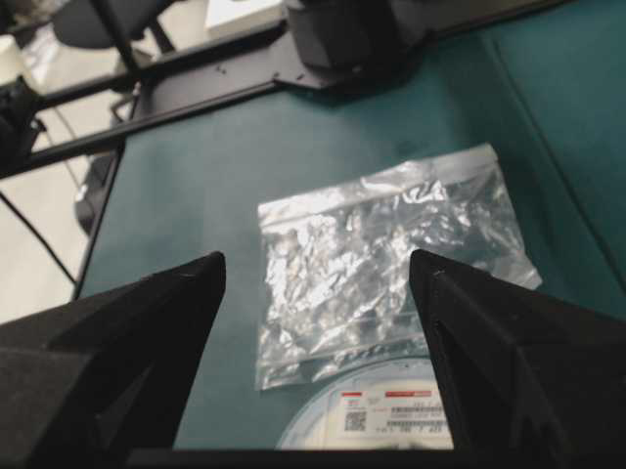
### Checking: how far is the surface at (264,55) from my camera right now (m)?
I'd estimate 0.846m.

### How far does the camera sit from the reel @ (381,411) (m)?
The reel @ (381,411) sits about 0.422m away.

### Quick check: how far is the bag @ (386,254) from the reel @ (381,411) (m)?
Roughly 0.143m.

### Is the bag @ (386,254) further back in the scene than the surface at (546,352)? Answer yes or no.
yes

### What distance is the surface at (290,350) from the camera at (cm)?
48.7cm.

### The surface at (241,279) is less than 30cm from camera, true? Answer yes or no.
no

